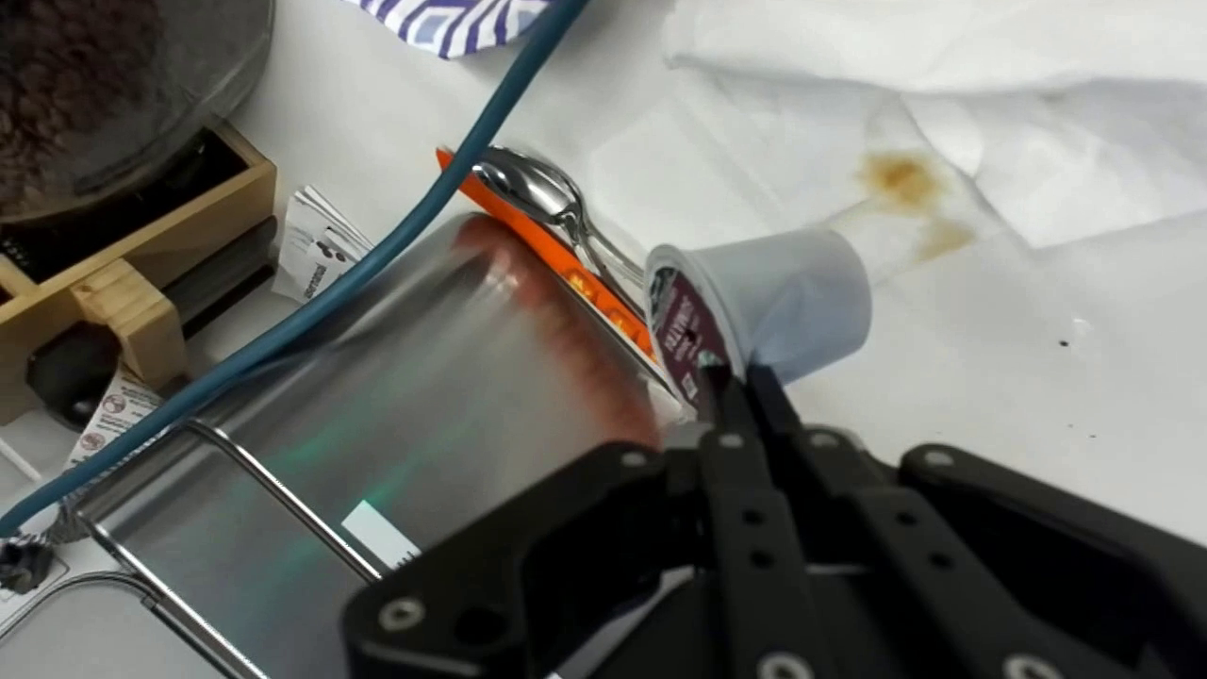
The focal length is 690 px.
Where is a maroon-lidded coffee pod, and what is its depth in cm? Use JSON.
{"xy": [760, 300], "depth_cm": 16.7}
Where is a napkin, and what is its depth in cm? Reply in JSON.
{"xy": [1049, 92], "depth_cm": 16.7}
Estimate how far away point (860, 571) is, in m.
0.095
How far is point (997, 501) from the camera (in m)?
0.109
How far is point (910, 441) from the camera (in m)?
0.298
